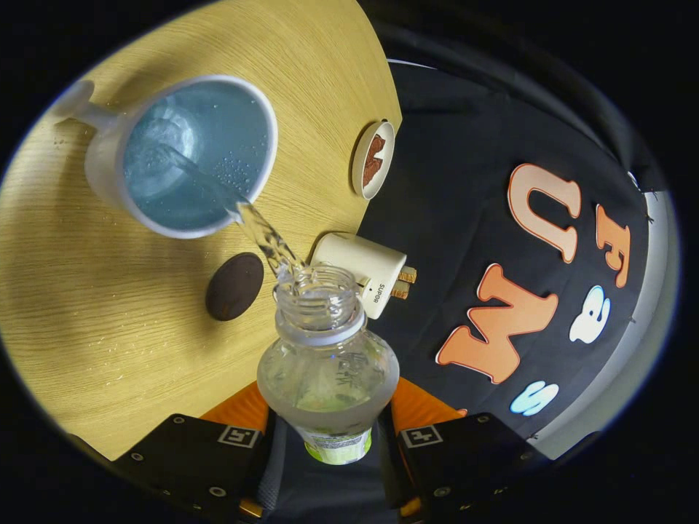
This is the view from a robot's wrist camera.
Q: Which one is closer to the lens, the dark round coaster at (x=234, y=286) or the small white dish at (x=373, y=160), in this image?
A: The dark round coaster.
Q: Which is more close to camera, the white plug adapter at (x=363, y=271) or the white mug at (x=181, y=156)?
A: The white mug.
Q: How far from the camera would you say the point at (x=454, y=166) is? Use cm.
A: 62.9 centimeters.
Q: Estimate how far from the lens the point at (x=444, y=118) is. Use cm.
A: 63.2 centimeters.
